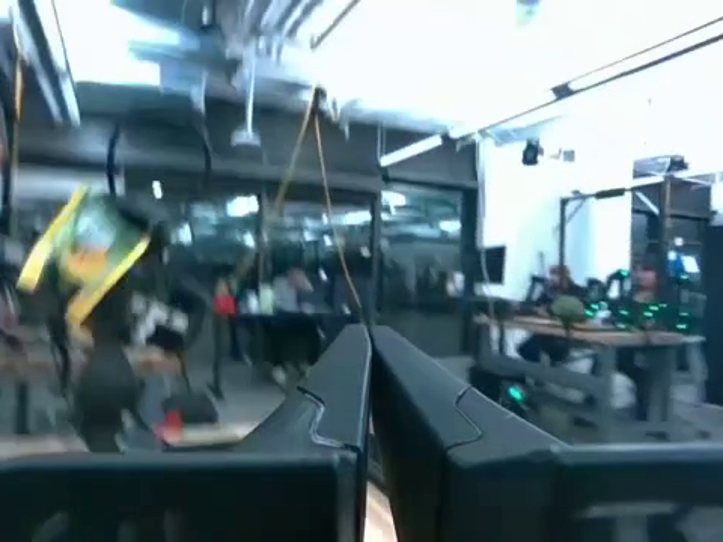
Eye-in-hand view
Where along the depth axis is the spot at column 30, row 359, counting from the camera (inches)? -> In this image, the depth of the spot at column 30, row 359 is roughly 57 in.
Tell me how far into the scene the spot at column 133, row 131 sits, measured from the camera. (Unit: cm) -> The camera is separated from the spot at column 133, row 131 by 439 cm.
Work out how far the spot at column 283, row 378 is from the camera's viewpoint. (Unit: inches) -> The camera sees the spot at column 283, row 378 at a depth of 185 in.
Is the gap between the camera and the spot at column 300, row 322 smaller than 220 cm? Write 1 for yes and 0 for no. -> 0
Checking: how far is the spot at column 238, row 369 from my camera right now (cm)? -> The spot at column 238, row 369 lies at roughly 460 cm from the camera.
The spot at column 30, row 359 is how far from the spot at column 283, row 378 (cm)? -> Between the spot at column 283, row 378 and the spot at column 30, row 359, the distance is 336 cm.
